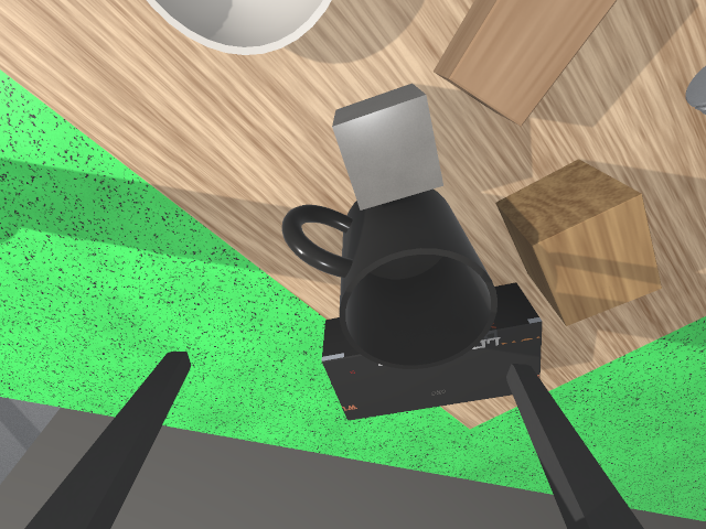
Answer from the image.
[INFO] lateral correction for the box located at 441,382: right
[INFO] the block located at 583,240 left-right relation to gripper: right
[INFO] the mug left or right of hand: right
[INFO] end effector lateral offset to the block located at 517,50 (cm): 6.8 right
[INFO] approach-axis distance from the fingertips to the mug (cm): 13.0
